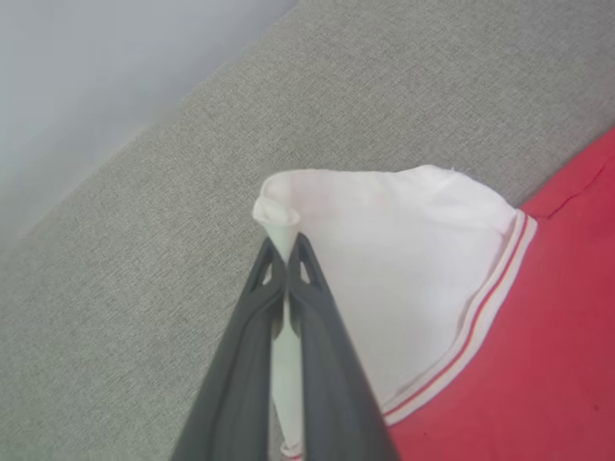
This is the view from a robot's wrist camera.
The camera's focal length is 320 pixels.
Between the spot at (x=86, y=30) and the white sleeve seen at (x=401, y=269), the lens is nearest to the white sleeve seen at (x=401, y=269).
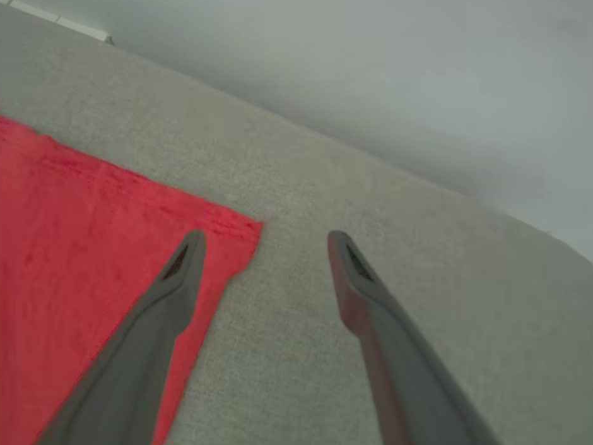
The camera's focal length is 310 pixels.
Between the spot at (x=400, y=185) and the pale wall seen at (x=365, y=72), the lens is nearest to the spot at (x=400, y=185).
